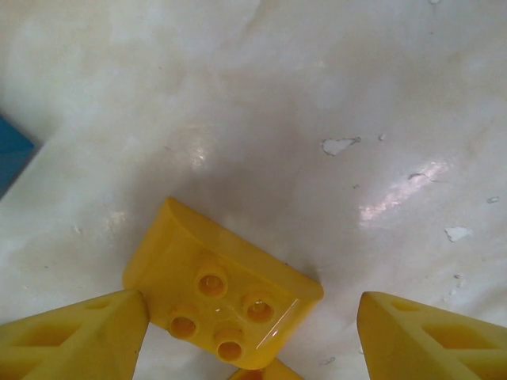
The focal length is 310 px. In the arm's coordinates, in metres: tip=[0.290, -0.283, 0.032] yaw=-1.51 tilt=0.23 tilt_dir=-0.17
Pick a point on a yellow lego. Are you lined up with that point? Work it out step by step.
Yellow lego: at (222, 297)
Spot straight below the gripper: (250, 306)
Offset right in the image ≈ -0.009 m
Offset up in the image ≈ 0.003 m
Image right, in the arm's axes = (cos(yaw), sin(yaw)) = (cos(-1.51), sin(-1.51)) = (0.061, -0.998)
Image up, in the arm's axes = (-sin(yaw), cos(yaw)) = (0.998, 0.061)
Move = offset right * image right + offset up * image up = -0.009 * (0.061, -0.998) + 0.003 * (0.998, 0.061) = (0.002, 0.009) m
Target = tip + move = (0.290, -0.283) + (0.002, 0.009) = (0.292, -0.274) m
Length of the move = sqrt(0.002^2 + 0.009^2) = 0.009 m
Lined up (within 0.02 m)? 0.009 < 0.02, so yes
